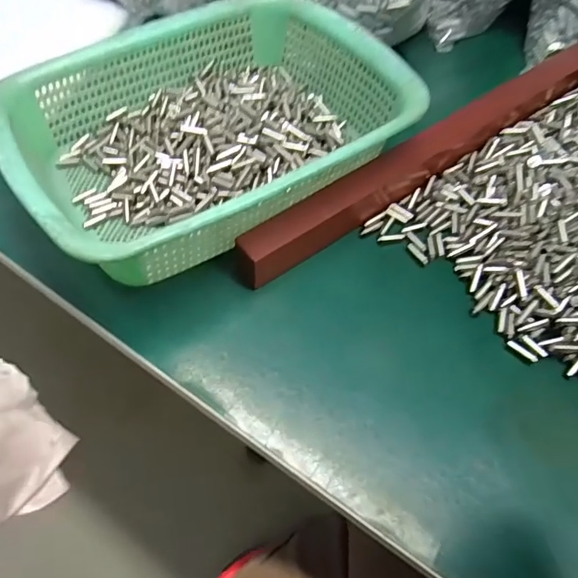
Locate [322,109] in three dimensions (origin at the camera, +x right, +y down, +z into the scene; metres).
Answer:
(0.028, -0.158, 0.439)

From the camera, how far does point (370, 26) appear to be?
0.472 m

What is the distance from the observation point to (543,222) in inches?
14.85

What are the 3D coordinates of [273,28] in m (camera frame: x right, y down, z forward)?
(-0.015, -0.239, 0.456)

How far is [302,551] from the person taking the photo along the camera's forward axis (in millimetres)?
427

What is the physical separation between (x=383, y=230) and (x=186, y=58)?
23.8 cm

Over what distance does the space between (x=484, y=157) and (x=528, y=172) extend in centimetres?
3.7

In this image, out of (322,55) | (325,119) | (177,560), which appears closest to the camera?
(325,119)

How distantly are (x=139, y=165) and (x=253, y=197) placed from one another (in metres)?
0.146

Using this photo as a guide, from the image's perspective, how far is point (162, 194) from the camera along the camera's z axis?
1.235 feet

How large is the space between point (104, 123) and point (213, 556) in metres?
0.886

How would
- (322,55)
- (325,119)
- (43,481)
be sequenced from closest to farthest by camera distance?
(43,481) → (325,119) → (322,55)

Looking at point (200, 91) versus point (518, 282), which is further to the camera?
point (200, 91)

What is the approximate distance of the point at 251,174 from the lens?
0.380 metres

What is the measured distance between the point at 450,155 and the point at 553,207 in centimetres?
9.0

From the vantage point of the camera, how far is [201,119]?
0.394 m

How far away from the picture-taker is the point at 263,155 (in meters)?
0.381

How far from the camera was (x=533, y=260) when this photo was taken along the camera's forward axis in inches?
14.40

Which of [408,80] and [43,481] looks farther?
[408,80]

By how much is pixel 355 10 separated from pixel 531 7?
0.191 m

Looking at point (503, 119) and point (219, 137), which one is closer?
point (219, 137)

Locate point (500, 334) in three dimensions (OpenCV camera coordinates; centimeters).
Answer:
(14.8, 3.3, 35.5)

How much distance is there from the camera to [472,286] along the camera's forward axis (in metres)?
0.373
